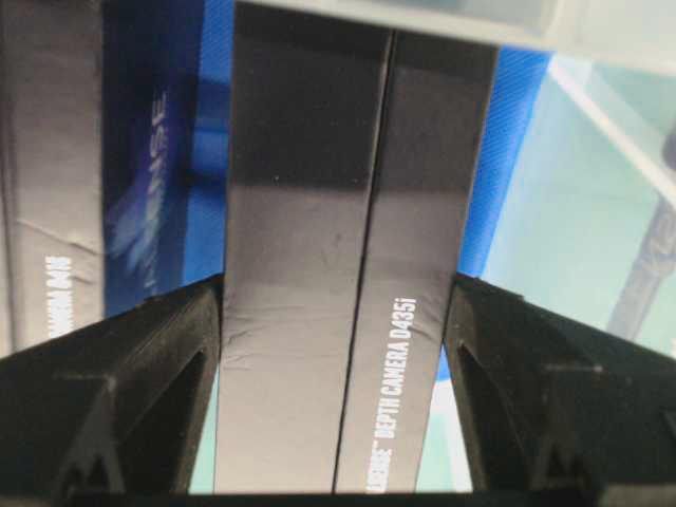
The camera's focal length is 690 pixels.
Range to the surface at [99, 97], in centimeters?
14.4 centimeters.
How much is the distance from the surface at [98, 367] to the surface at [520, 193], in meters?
0.171 meters.
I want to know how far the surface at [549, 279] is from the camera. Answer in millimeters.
207 millimeters.
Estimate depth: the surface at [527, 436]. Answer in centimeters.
10.1 centimeters.
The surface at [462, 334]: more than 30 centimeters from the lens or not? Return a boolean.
False
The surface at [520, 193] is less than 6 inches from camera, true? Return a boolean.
False
